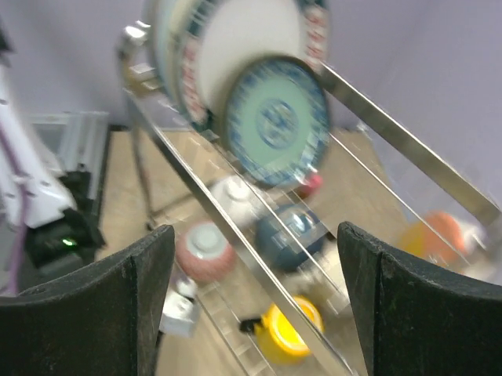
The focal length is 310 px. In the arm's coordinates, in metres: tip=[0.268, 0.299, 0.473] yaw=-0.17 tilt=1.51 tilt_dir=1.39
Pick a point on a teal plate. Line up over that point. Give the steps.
Teal plate: pixel (274, 127)
Spot straight below the gripper: (210, 355)
Error right in the image ~ 0.043 m
Error up in the image ~ 0.194 m
Image right, in the arm's axes = (cos(yaw), sin(yaw)) = (cos(-0.17), sin(-0.17)) = (0.986, -0.169)
Image up, in the arm's axes = (-sin(yaw), cos(yaw)) = (0.169, 0.986)
Move = error right * image right + error up * image up = 0.043 * (0.986, -0.169) + 0.194 * (0.169, 0.986) = (0.075, 0.184) m
New position = tip + move = (0.268, 0.299) + (0.075, 0.184) = (0.343, 0.483) m
Distance to move = sqrt(0.075**2 + 0.184**2) = 0.199 m
Lined up already (within 0.02 m)? 0.199 >= 0.02, so no
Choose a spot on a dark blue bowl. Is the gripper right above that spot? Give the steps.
Dark blue bowl: pixel (283, 254)
Spot straight below the gripper: (210, 355)
Error right in the image ~ 0.111 m
Error up in the image ~ 0.151 m
Image right, in the arm's axes = (cos(yaw), sin(yaw)) = (cos(-0.17), sin(-0.17)) = (0.986, -0.169)
Image up, in the arm's axes = (-sin(yaw), cos(yaw)) = (0.169, 0.986)
Move = error right * image right + error up * image up = 0.111 * (0.986, -0.169) + 0.151 * (0.169, 0.986) = (0.135, 0.130) m
New position = tip + move = (0.268, 0.299) + (0.135, 0.130) = (0.403, 0.429) m
Distance to move = sqrt(0.135**2 + 0.130**2) = 0.187 m
Lined up (within 0.02 m)? 0.187 >= 0.02, so no
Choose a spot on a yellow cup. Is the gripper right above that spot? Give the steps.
Yellow cup: pixel (281, 345)
Spot straight below the gripper: (210, 355)
Error right in the image ~ 0.091 m
Error up in the image ~ -0.002 m
Image right, in the arm's axes = (cos(yaw), sin(yaw)) = (cos(-0.17), sin(-0.17)) = (0.986, -0.169)
Image up, in the arm's axes = (-sin(yaw), cos(yaw)) = (0.169, 0.986)
Move = error right * image right + error up * image up = 0.091 * (0.986, -0.169) + (-0.002) * (0.169, 0.986) = (0.089, -0.017) m
New position = tip + move = (0.268, 0.299) + (0.089, -0.017) = (0.357, 0.282) m
Distance to move = sqrt(0.089**2 + (-0.017)**2) = 0.091 m
Lined up (within 0.02 m)? 0.091 >= 0.02, so no
